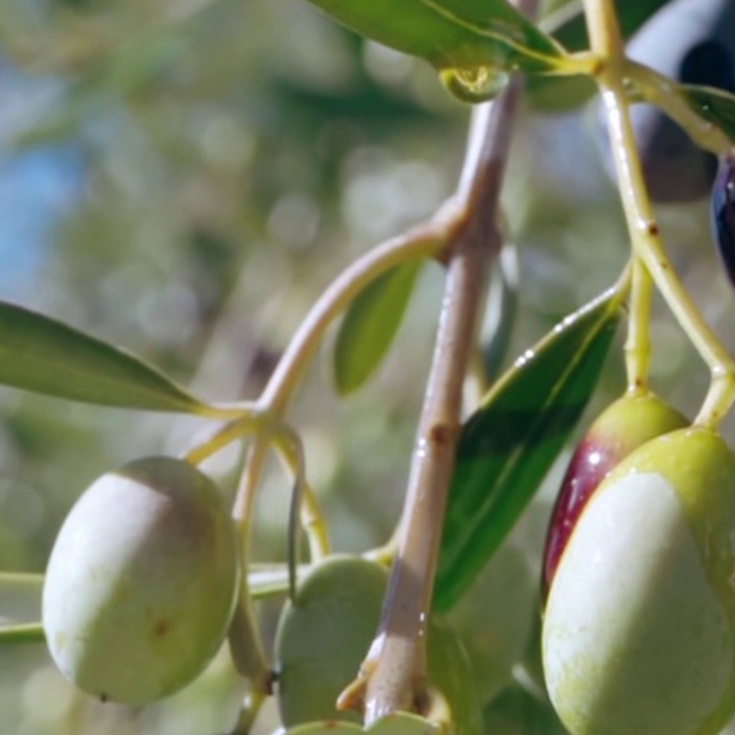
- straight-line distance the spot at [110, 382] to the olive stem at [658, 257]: 0.04m.
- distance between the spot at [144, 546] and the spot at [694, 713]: 0.04m.
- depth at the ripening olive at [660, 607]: 0.18m.
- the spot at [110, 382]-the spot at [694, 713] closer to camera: The spot at [694, 713].
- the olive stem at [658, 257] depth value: 0.19m.
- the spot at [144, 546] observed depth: 0.20m.
